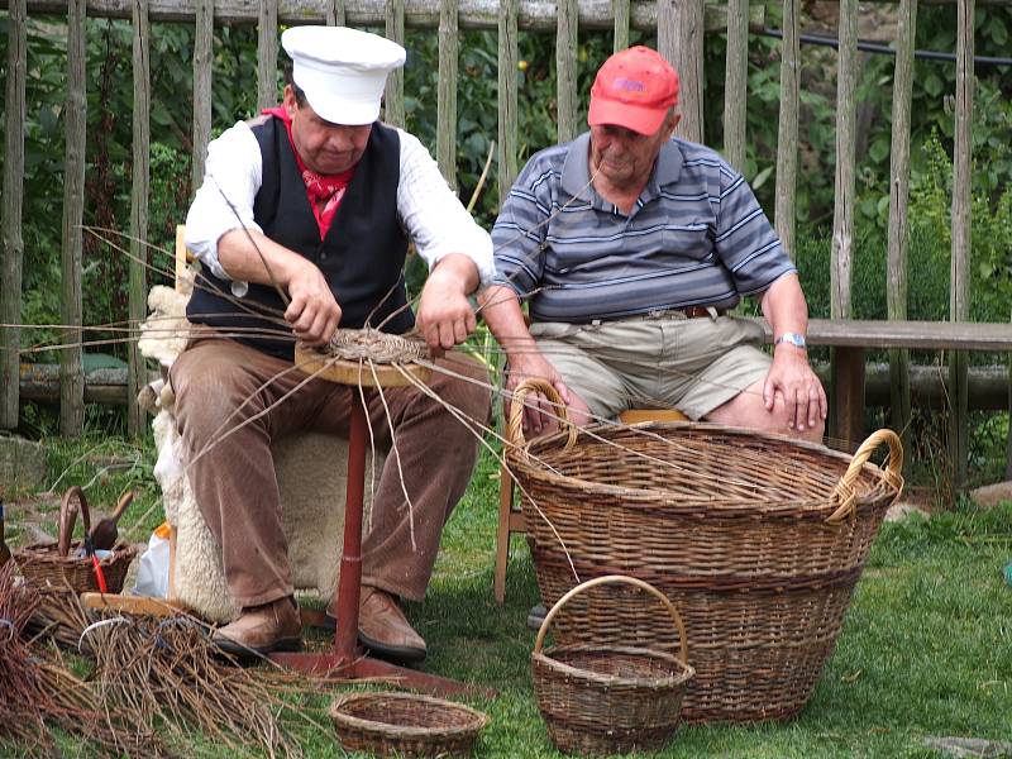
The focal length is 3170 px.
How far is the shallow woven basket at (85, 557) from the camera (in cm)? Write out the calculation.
Edge pixels: (12, 554), (136, 553)
Actual span ≈ 29.1 cm
Span in pixels = √((136 − 12)² + (554 − 553)²) = 124 px
Depth = focal length × actual span ÷ span in pixels = 3170 × 29.1 ÷ 124 = 743.9 cm
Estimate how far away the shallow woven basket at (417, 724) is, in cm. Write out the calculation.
Edge pixels: (329, 711), (484, 728)
Actual span ≈ 29.3 cm
Span in pixels = √((484 − 329)² + (728 − 711)²) = 156 px
Depth = focal length × actual span ÷ span in pixels = 3170 × 29.3 ÷ 156 = 595.4 cm
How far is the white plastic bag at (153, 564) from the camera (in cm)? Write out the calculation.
Edge pixels: (164, 521), (149, 597)
Actual span ≈ 18.7 cm
Span in pixels = √((164 − 149)² + (597 − 521)²) = 77 px
Depth = focal length × actual span ÷ span in pixels = 3170 × 18.7 ÷ 77 = 769.9 cm
